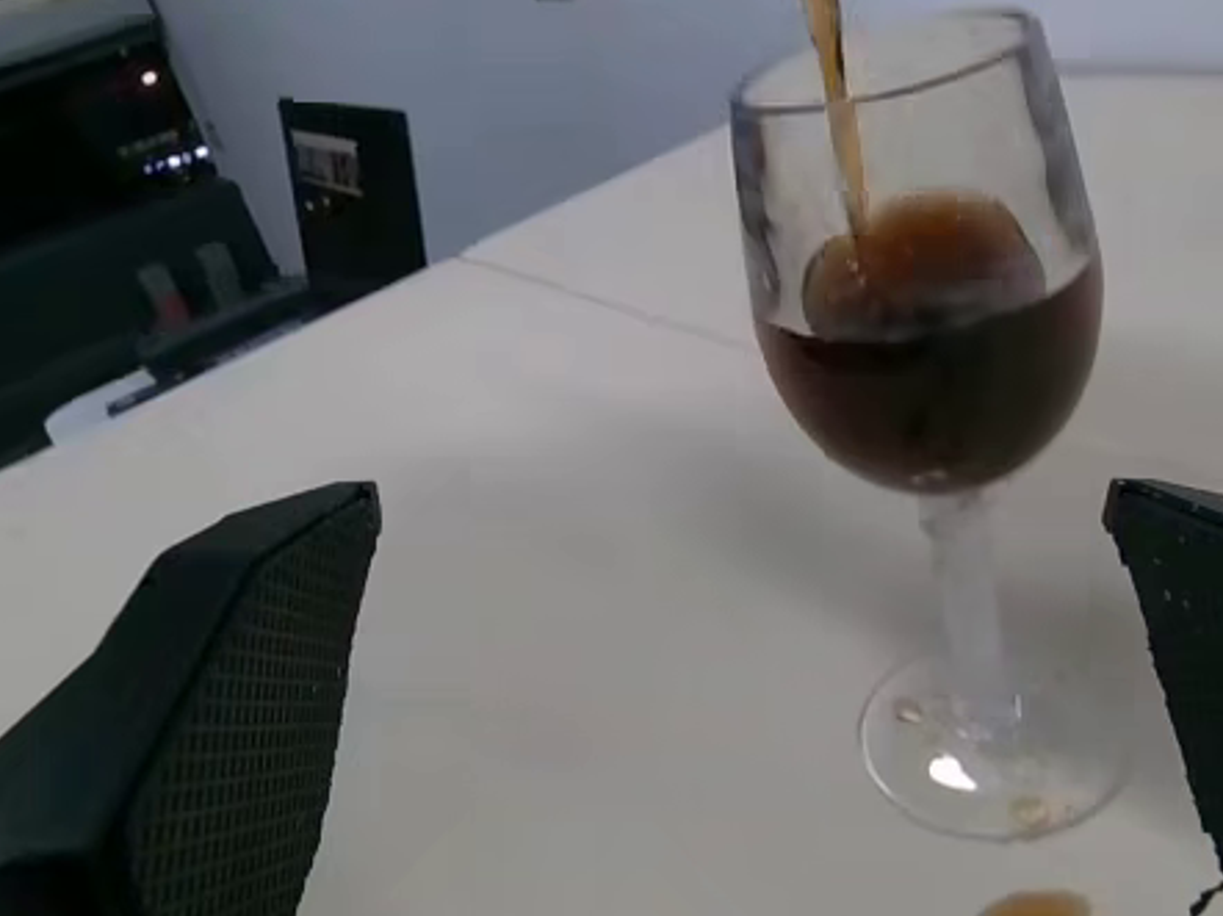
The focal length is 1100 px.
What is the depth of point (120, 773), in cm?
5.8
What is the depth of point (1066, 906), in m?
0.235
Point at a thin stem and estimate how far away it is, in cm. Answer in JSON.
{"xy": [958, 524], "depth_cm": 23.6}
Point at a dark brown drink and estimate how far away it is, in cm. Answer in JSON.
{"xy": [939, 369], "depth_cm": 20.1}
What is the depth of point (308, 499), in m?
0.095
